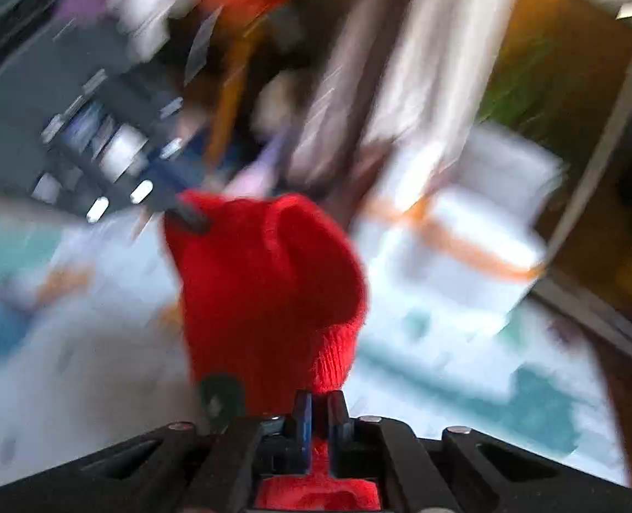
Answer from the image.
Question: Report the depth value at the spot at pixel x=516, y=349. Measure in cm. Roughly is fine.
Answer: Looks like 77 centimeters.

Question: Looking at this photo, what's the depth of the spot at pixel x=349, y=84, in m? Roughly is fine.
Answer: Its depth is about 0.90 meters.

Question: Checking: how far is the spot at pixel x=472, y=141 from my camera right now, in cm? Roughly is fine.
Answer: 96 centimeters or so.

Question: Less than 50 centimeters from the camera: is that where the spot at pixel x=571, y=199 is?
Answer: no

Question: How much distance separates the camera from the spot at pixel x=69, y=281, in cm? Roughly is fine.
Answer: The depth is 54 centimeters.

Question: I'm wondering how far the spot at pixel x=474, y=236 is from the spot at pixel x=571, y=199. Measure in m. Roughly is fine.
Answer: Around 0.55 meters.

